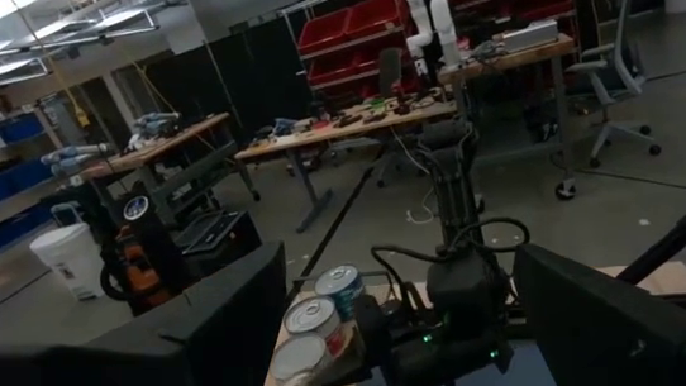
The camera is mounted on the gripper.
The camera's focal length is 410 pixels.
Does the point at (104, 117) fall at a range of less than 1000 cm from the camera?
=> Yep
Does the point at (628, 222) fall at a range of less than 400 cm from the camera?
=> Yep
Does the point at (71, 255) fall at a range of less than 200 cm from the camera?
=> Nope
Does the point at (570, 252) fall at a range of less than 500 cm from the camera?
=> Yep
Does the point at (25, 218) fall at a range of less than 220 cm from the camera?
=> Nope
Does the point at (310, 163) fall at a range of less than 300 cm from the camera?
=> Nope
